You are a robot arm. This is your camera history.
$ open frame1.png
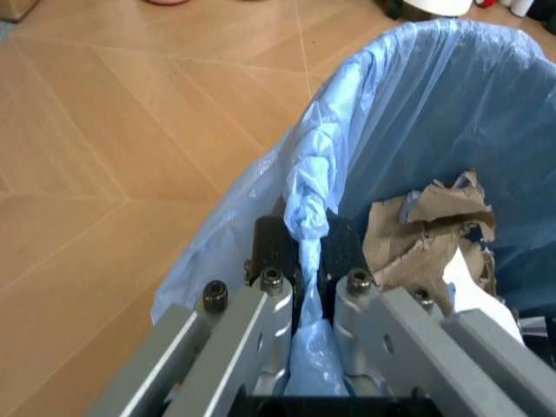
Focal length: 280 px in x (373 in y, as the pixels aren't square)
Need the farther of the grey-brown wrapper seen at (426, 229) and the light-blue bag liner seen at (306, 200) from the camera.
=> grey-brown wrapper
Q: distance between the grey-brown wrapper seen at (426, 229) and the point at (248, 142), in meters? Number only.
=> 0.52
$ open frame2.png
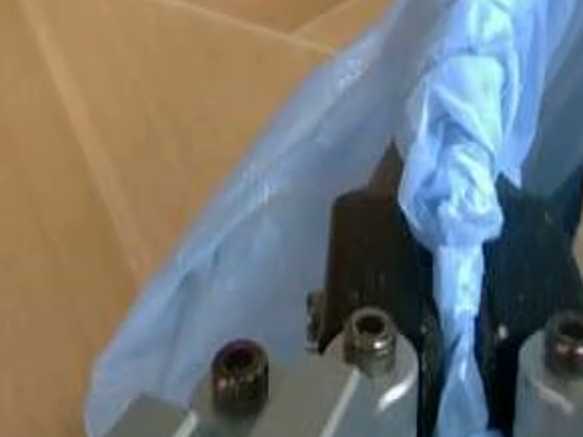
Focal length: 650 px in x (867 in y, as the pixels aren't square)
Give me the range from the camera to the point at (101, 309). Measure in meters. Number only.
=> 0.37
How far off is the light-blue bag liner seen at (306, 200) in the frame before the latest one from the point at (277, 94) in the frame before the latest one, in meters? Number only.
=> 0.73
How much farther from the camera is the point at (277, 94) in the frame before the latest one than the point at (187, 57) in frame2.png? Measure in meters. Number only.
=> 0.35
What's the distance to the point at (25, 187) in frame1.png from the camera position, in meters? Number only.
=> 0.53
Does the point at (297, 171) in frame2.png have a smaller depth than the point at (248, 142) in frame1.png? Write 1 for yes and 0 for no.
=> 1
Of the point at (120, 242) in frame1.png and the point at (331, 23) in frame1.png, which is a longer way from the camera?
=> point at (331, 23) in frame1.png
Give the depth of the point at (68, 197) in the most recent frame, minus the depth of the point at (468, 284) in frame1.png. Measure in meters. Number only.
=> 0.22
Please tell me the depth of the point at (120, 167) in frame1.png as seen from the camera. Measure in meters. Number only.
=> 0.59
